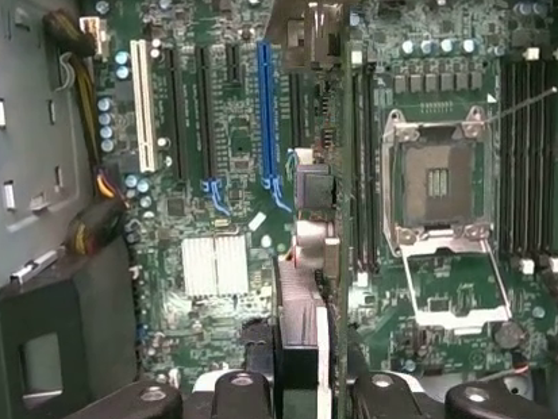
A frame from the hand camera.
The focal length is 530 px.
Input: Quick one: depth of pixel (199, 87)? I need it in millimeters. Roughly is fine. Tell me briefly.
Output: From the viewpoint of this photo, pixel (199, 87) is 349 millimetres away.
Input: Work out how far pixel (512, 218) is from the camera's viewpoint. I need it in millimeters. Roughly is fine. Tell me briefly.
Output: Pixel (512, 218) appears at a camera distance of 377 millimetres.
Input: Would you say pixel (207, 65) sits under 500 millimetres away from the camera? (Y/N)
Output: Y
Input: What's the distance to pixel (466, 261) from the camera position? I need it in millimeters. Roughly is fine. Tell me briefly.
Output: Seen from the camera, pixel (466, 261) lies at a depth of 383 millimetres.
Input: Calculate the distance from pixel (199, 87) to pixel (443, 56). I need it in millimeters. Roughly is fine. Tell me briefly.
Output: Pixel (199, 87) and pixel (443, 56) sit about 166 millimetres from each other.
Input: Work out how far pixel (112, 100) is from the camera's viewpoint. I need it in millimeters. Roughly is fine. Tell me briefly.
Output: Pixel (112, 100) lies at roughly 353 millimetres from the camera.
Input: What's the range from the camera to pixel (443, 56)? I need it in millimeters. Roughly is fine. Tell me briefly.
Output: The estimated depth of pixel (443, 56) from the camera is 355 millimetres.
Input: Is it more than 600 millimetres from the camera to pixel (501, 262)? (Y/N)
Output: N
